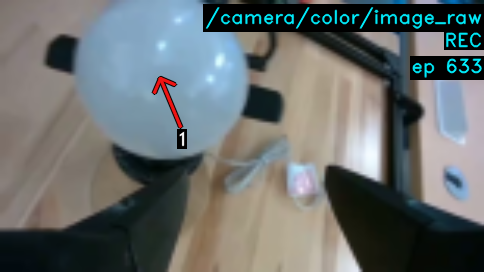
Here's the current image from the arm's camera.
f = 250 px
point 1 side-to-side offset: left 4.0 cm
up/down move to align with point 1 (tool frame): up 4.3 cm
